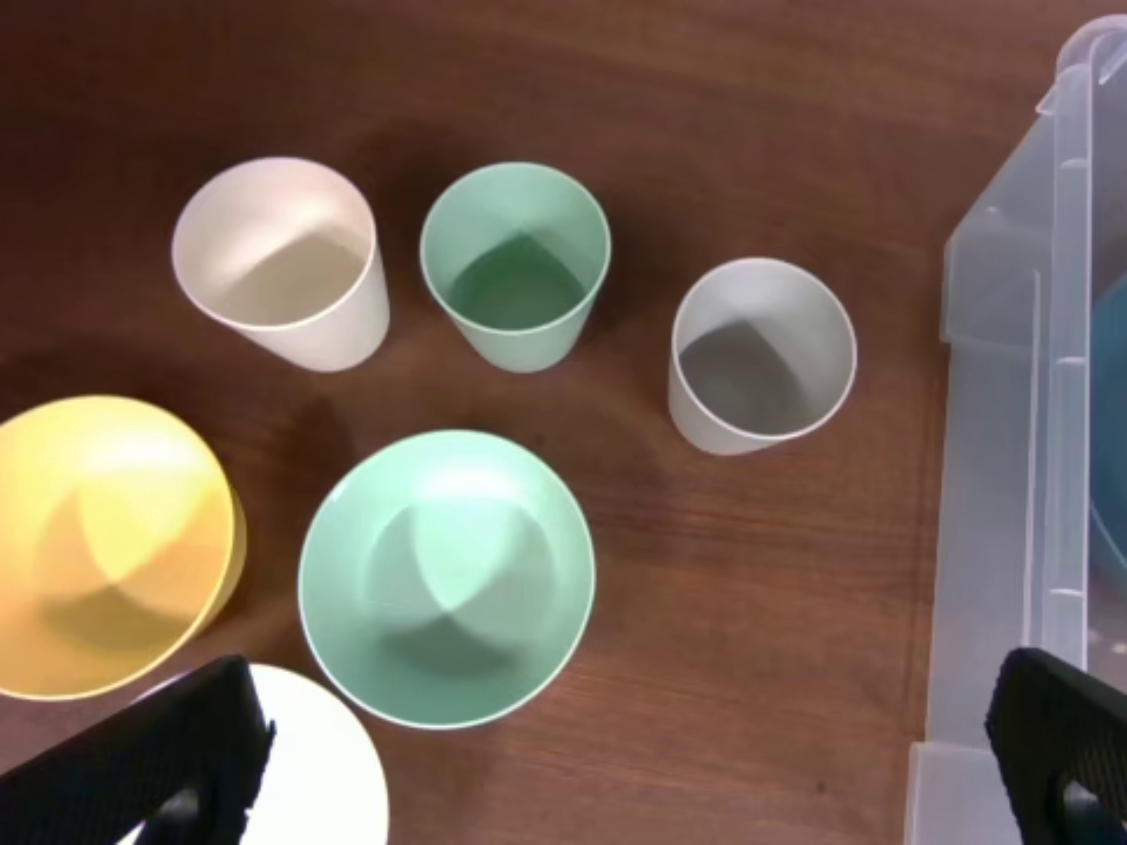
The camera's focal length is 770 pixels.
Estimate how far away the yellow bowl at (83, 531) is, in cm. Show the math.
Real size ≈ 12.0 cm
Opposite edges: (9, 420), (137, 676)
Size in pixels = √((137 − 9)² + (676 − 420)²) = 286 px
Distance = focal length × real size ÷ size in pixels = 770 × 12.0 ÷ 286 = 32.3 cm
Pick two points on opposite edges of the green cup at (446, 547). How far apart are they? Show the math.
Real size ≈ 12.2 cm
Opposite edges: (446, 433), (446, 728)
Size in pixels = 728 − 433 = 295 px
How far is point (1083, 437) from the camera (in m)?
0.26
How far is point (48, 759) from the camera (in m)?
0.07
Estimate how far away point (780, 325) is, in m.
0.36
